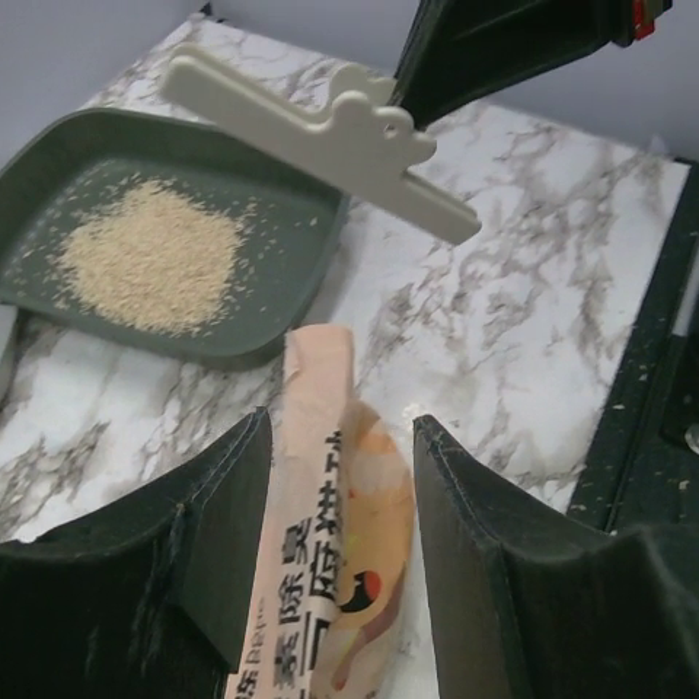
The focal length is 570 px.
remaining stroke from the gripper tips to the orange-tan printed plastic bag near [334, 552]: 2.2 centimeters
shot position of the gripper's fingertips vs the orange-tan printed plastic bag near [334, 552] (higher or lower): higher
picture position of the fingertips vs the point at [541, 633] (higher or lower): higher
